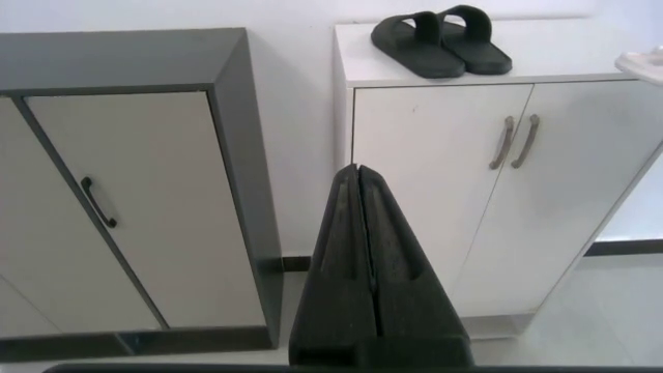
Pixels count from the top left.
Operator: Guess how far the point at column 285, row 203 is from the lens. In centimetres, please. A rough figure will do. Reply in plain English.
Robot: From the lens, the point at column 285, row 203 is about 97 centimetres away.
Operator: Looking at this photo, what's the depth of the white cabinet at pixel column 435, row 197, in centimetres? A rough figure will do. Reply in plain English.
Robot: The white cabinet at pixel column 435, row 197 appears at a camera distance of 59 centimetres.
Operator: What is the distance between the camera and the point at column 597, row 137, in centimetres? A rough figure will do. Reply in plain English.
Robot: In this image, the depth of the point at column 597, row 137 is roughly 53 centimetres.
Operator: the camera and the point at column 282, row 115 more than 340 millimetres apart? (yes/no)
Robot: Yes.
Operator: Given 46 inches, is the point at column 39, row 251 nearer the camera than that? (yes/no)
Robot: Yes.
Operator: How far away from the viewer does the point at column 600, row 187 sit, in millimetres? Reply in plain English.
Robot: From the viewpoint of this photo, the point at column 600, row 187 is 603 millimetres away.
